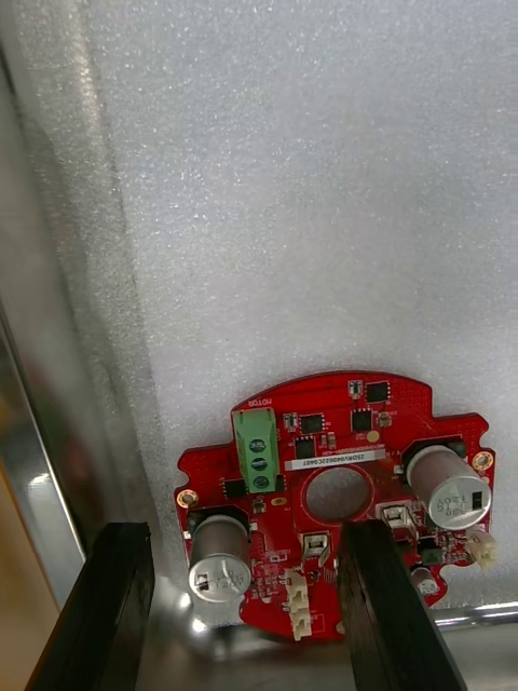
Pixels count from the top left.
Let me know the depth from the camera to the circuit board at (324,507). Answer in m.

0.122 meters

